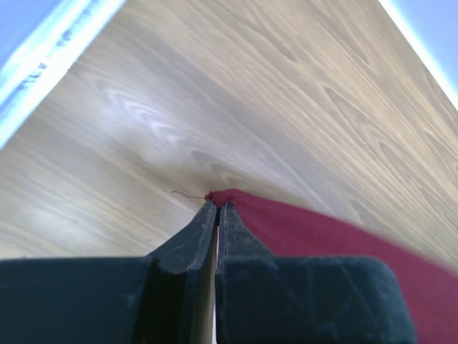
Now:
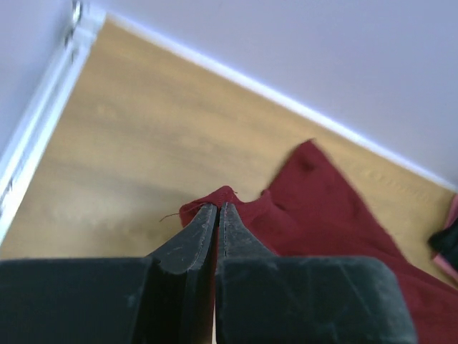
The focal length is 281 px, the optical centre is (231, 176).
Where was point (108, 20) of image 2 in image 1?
out of view
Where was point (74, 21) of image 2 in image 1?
out of view
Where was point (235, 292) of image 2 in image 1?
on the gripper
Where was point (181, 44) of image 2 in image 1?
out of view
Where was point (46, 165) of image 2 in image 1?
[110, 42]
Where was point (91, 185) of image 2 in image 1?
[157, 90]
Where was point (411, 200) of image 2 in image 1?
out of view
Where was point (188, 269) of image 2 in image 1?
on the gripper
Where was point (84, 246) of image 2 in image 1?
[124, 164]
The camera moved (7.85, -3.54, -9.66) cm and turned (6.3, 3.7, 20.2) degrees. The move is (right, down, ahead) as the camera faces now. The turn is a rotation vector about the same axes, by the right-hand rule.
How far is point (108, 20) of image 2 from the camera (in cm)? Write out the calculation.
Same point in image 1: out of view, so can't triangulate
Depth by eye ≈ 42.8 cm
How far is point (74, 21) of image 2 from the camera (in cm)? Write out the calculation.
Same point in image 1: out of view, so can't triangulate
Depth by eye ≈ 42.4 cm
